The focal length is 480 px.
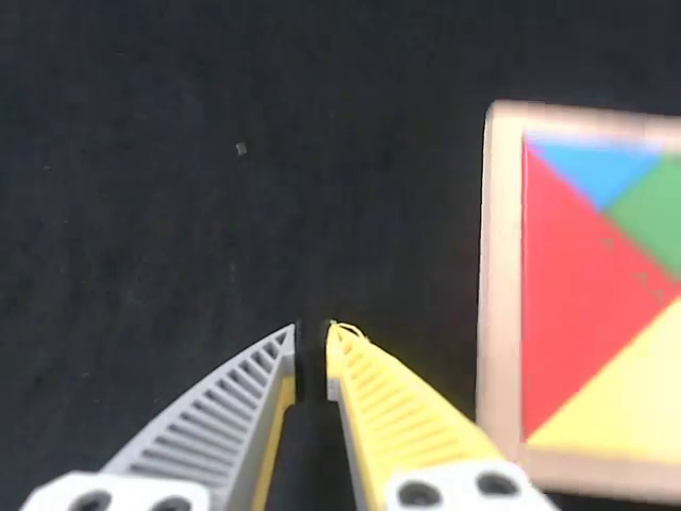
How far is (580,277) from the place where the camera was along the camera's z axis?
14.5 cm

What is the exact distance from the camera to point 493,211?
15.0 cm

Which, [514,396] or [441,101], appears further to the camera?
[441,101]

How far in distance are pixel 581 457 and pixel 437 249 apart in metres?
0.07

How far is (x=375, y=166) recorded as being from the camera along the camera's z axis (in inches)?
6.27

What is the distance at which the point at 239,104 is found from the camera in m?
0.16

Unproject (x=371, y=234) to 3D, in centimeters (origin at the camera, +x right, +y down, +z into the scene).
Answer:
(1.4, -0.5, 15.4)

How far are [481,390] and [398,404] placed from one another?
55mm

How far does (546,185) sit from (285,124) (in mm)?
86

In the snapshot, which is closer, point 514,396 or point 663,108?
point 514,396

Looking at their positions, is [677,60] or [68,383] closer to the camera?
[68,383]

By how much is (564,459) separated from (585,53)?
13.3 centimetres

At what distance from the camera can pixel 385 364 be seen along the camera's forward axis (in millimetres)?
109

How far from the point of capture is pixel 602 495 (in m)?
0.14

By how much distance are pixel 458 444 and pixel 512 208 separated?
8.8cm

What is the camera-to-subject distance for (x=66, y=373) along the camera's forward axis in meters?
0.15

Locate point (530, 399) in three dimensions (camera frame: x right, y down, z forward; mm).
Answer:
(58, 43, 139)

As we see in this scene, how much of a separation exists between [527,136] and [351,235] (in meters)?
0.07

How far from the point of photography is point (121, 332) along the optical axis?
0.15m

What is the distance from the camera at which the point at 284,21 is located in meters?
0.17

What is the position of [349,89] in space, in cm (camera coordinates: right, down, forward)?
(0.7, -5.4, 16.5)
